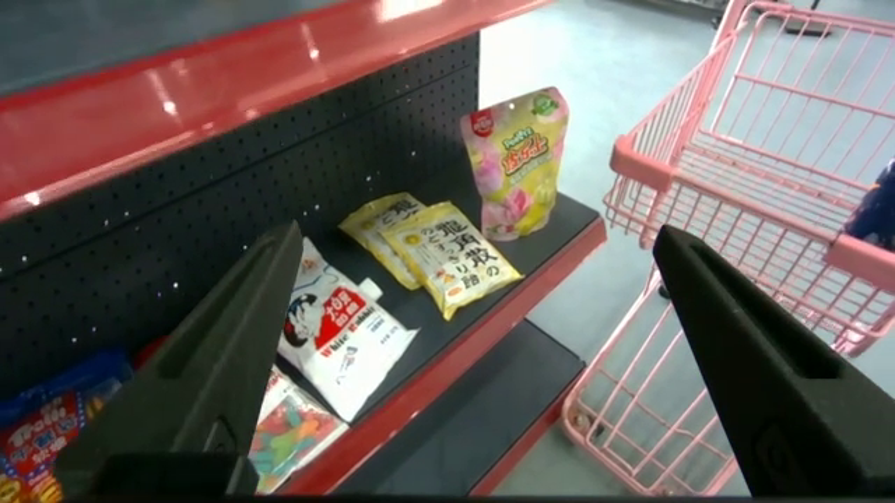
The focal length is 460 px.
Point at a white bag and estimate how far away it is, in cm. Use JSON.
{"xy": [343, 341], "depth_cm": 53.8}
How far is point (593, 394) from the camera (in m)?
0.979
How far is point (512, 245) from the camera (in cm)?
68.0
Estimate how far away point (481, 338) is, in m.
0.599
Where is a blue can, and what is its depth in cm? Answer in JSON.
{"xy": [871, 222], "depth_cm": 49.5}
